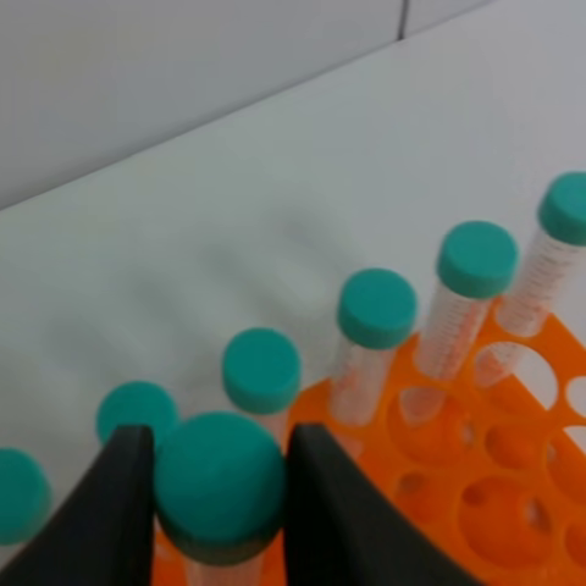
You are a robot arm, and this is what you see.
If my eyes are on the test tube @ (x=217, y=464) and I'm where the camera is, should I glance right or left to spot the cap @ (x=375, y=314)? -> right
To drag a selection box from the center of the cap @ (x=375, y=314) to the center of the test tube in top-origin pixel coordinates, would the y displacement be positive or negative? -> positive
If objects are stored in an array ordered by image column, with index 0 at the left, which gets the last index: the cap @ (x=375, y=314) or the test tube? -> the cap
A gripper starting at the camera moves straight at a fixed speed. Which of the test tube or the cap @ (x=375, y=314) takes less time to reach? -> the test tube
